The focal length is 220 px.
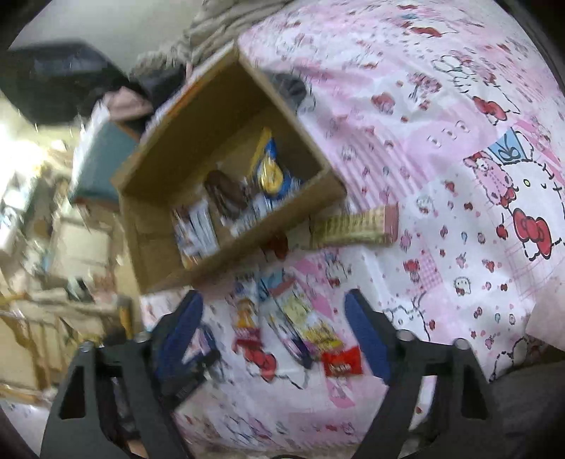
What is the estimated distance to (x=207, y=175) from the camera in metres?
0.305

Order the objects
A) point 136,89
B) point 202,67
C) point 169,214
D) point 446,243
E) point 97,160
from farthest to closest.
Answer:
1. point 136,89
2. point 202,67
3. point 97,160
4. point 169,214
5. point 446,243

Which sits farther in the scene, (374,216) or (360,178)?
(360,178)

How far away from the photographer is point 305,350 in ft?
0.638

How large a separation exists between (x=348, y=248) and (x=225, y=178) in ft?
0.611

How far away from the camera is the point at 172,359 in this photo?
73 mm

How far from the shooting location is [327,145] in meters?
0.249

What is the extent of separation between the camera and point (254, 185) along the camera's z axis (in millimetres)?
259

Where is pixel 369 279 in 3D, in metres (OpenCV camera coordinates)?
(0.089, 0.041, 0.186)

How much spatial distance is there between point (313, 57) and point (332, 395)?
49.0 centimetres

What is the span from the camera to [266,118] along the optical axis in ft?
0.902

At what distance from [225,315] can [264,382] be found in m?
0.106

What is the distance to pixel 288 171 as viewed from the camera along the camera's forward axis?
256 mm

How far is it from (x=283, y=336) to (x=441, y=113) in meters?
0.297

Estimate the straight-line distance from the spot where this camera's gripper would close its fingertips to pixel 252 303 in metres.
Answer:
0.126

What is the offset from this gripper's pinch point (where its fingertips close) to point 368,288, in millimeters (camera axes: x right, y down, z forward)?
(86, 13, 55)

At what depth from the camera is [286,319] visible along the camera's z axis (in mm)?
217

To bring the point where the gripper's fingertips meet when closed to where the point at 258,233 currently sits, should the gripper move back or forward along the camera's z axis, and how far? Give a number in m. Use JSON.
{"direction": "forward", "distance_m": 0.072}

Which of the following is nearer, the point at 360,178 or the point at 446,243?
the point at 446,243

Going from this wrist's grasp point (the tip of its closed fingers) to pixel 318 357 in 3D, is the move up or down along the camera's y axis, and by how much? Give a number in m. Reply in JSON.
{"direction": "down", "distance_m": 0.087}

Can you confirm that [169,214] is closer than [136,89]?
Yes

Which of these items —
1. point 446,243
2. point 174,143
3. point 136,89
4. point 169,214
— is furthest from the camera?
point 136,89

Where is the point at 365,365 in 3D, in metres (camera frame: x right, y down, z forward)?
(0.084, 0.120, 0.161)

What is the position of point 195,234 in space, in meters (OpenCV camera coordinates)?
(-0.116, -0.001, 0.311)

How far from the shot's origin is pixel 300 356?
193 millimetres

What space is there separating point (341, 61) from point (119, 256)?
2453 millimetres

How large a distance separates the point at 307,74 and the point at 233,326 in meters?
0.400
